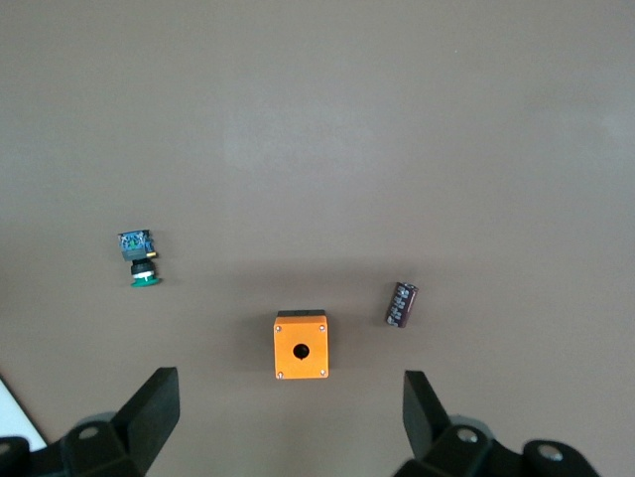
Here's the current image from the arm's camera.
distance from the point at 555,311 to the point at 65,85 (meters):
0.783
spatial distance the point at 501,204 to the point at 555,24 (meters):
0.257
true distance the point at 17,266 to the point at 295,274 (meters):
0.406
the point at 251,349 z distance from camera (meters):
0.580
sensor-to-point at 17,266 distance (meters):
0.556
